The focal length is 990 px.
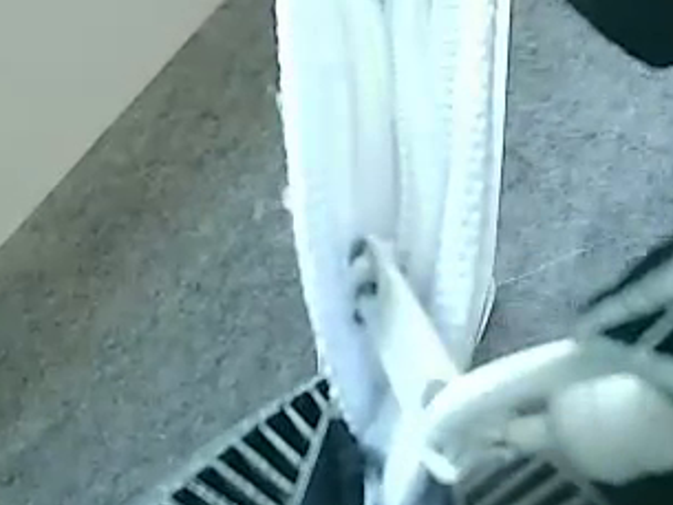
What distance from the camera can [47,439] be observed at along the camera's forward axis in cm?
37.3

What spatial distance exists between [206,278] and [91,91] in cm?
16.2

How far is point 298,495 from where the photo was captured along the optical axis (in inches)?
4.08

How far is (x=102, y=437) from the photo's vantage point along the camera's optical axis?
359mm

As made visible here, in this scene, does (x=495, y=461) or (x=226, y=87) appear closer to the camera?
(x=495, y=461)

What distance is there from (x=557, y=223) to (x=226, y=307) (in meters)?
0.127

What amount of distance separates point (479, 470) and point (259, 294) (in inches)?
10.58

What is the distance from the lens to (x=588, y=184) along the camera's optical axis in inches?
12.79

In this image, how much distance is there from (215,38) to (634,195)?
0.869 feet

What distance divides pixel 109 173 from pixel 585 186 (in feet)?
0.782

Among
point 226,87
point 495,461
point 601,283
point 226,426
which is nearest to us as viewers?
point 495,461

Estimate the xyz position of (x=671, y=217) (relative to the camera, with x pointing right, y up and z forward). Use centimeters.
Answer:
(10.3, 1.1, 29.9)

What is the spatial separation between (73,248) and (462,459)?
36.4 cm

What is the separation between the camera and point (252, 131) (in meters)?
0.438

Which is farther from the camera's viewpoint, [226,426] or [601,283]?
[226,426]

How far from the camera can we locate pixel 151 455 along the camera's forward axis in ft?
1.124

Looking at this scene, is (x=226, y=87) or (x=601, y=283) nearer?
(x=601, y=283)

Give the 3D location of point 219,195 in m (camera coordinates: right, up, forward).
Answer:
(-0.049, 0.024, 0.418)

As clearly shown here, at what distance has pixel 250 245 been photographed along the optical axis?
38.8 centimetres

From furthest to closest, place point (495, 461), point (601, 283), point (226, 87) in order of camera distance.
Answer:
1. point (226, 87)
2. point (601, 283)
3. point (495, 461)

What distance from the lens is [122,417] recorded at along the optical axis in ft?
1.186

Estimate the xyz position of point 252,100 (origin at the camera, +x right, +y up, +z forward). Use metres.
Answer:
(-0.038, 0.069, 0.453)

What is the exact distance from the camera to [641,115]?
13.11 inches
